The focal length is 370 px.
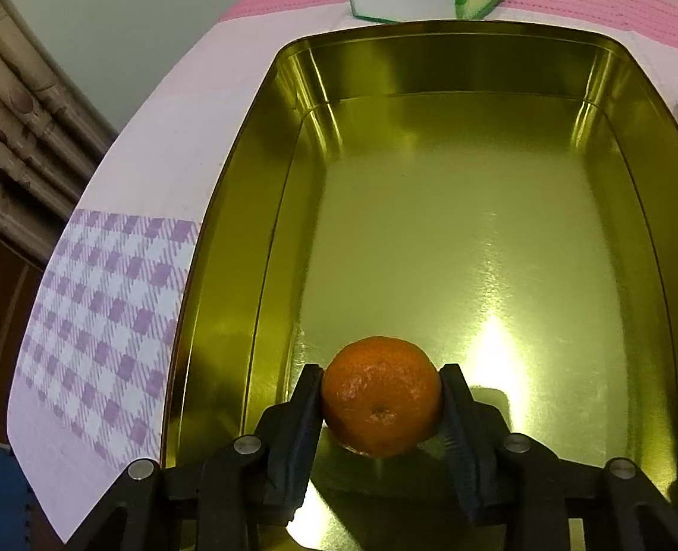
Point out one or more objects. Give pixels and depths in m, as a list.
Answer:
- mandarin [382, 396]: 0.098 m
- gold metal tin [467, 234]: 0.143 m

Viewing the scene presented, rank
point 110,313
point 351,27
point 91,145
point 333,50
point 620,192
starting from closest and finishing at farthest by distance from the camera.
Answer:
point 620,192 < point 333,50 < point 110,313 < point 351,27 < point 91,145

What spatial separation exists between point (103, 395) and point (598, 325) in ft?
0.78

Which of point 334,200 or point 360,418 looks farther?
point 334,200

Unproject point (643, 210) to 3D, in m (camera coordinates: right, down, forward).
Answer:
(0.139, -0.031, 0.125)

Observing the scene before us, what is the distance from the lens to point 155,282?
0.590ft

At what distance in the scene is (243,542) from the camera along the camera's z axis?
0.05 meters

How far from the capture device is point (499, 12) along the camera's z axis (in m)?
0.22

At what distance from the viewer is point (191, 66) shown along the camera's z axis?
0.28 meters

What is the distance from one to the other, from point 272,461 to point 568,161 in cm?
17.3

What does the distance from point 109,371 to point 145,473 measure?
0.416 feet

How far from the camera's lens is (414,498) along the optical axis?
10.9 cm

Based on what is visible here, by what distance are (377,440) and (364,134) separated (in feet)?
0.48

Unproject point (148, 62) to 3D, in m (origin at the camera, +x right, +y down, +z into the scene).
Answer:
(-0.402, -0.429, 0.585)

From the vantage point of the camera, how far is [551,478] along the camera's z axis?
59mm

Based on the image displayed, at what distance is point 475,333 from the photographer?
0.13 metres

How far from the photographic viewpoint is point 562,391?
0.358ft

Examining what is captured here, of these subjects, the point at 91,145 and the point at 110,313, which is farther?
the point at 91,145
